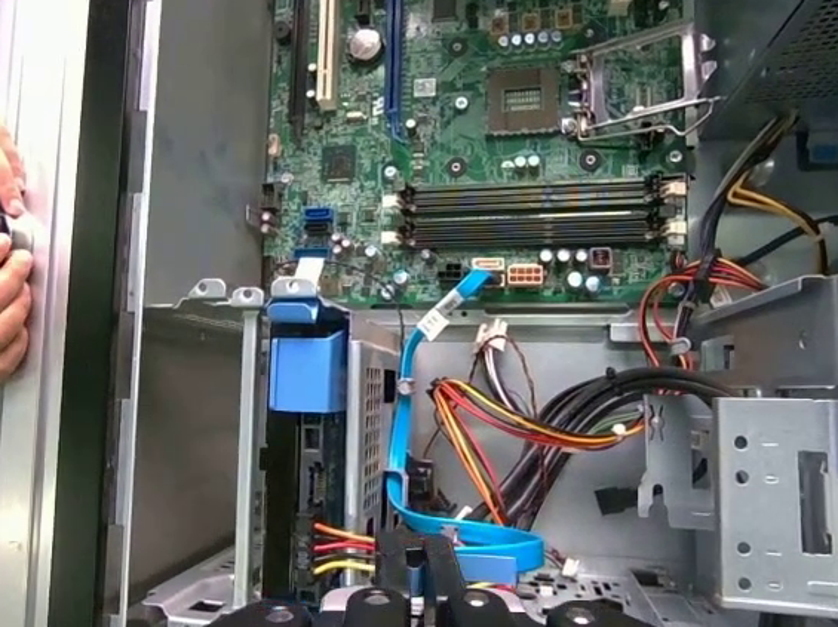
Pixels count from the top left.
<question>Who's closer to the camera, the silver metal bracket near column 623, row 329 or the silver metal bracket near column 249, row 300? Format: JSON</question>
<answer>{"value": "silver metal bracket near column 249, row 300"}</answer>
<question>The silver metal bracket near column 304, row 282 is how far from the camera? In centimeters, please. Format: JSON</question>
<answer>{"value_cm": 21.0}</answer>
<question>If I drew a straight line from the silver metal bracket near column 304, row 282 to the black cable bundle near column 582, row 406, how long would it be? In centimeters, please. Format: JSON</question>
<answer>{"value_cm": 15.7}</answer>
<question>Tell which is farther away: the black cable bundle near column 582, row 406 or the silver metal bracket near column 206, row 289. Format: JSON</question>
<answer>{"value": "black cable bundle"}</answer>
